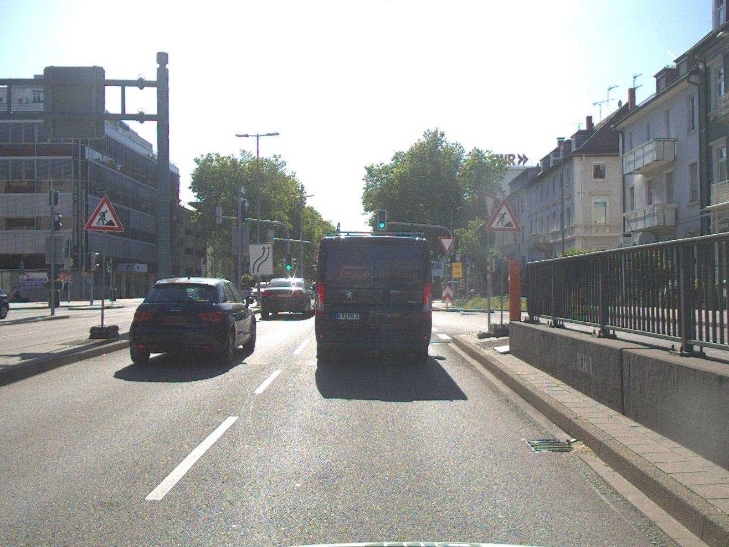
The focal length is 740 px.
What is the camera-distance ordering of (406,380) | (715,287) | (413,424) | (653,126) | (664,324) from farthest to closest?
1. (653,126)
2. (406,380)
3. (413,424)
4. (664,324)
5. (715,287)

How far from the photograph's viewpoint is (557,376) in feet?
33.1

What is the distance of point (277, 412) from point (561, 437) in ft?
10.5

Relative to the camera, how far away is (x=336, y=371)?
38.9 ft

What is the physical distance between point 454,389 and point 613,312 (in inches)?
96.0

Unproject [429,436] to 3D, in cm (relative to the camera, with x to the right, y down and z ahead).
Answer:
(63, 149, 707)

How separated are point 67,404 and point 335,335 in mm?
4617

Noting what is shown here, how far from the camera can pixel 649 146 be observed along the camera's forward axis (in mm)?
41269

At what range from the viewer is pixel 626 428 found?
6.72 m

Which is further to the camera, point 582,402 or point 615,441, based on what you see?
point 582,402

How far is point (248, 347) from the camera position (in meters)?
14.4

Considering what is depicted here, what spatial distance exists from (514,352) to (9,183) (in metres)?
67.4

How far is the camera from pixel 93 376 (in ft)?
36.0

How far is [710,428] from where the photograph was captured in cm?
559

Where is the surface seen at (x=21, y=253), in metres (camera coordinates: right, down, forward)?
(-31.86, -1.76, 69.17)

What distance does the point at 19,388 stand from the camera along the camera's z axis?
9.80m

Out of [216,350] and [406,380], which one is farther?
[216,350]

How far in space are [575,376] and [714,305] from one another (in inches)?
125

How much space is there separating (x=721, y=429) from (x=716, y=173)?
34213 mm

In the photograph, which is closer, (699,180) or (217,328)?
(217,328)

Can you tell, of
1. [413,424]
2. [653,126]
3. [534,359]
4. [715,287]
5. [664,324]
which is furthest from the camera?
[653,126]

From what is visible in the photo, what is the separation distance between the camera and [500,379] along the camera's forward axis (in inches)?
438

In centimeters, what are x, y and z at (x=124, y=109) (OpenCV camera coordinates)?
(-676, -440, 2088)
